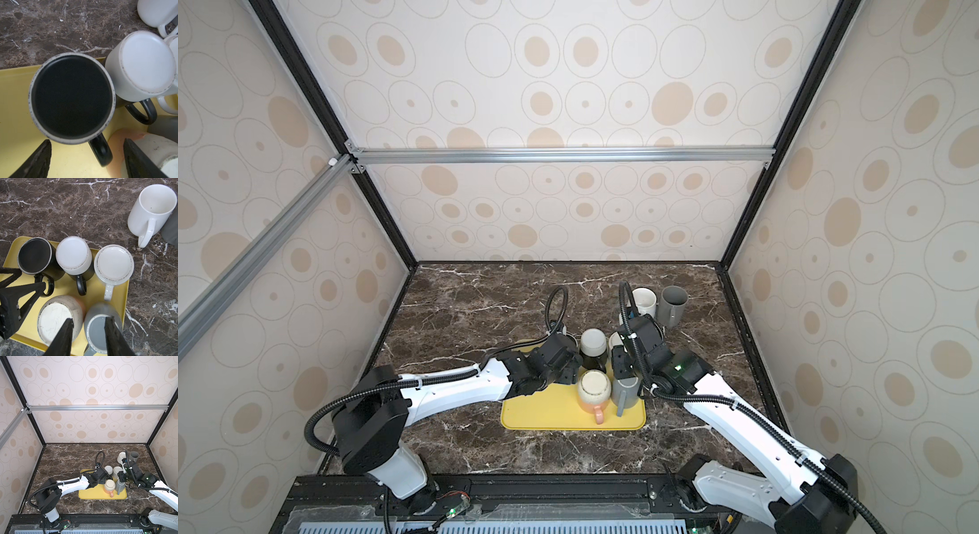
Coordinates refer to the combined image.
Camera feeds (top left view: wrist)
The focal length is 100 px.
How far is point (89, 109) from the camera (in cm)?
9.3
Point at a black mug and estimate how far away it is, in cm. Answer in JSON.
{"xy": [71, 98], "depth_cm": 9.2}
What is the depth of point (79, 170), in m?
0.165
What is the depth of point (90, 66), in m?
0.099
